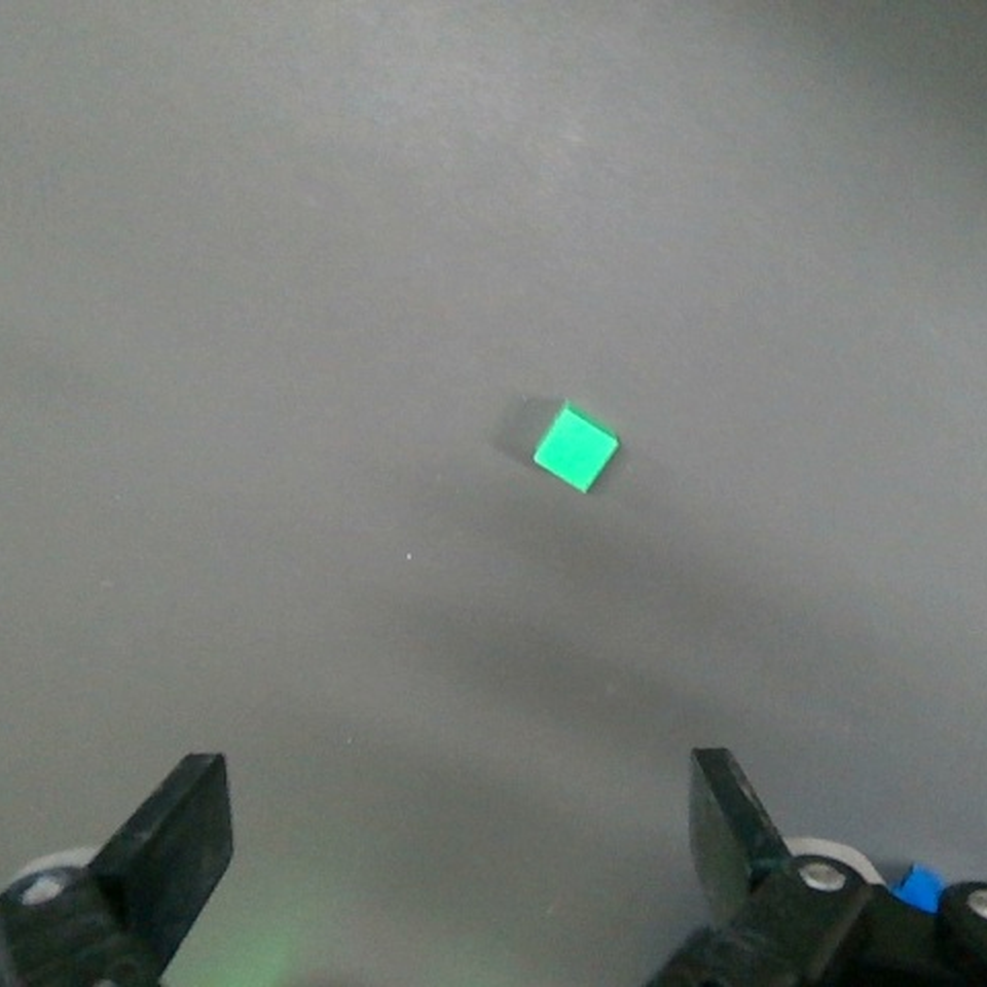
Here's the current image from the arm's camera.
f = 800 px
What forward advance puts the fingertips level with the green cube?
About 30.3 cm
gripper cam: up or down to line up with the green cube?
Up
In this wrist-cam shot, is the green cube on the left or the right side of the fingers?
Right
